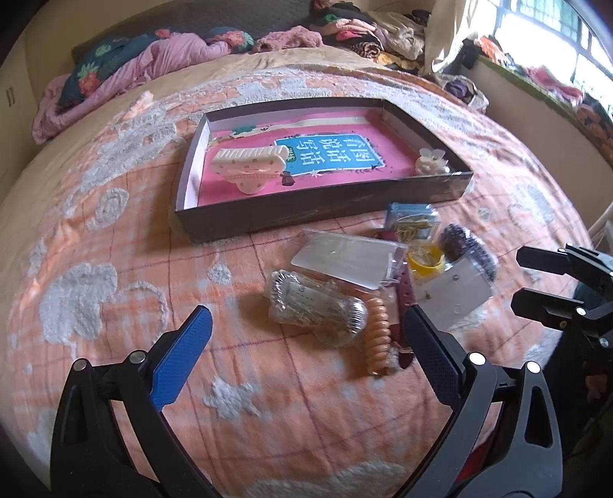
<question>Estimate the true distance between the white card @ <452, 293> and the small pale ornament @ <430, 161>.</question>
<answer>0.158 m</answer>
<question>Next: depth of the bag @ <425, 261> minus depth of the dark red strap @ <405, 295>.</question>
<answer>0.043 m</answer>
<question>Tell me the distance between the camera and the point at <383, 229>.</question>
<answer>0.205 m</answer>
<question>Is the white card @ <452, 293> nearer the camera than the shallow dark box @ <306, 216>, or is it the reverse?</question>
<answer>the white card</answer>
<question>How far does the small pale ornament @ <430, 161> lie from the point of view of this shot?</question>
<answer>0.230 m</answer>
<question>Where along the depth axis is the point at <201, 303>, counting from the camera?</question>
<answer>0.159 m</answer>
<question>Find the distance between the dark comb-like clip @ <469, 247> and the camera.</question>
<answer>0.175 m</answer>
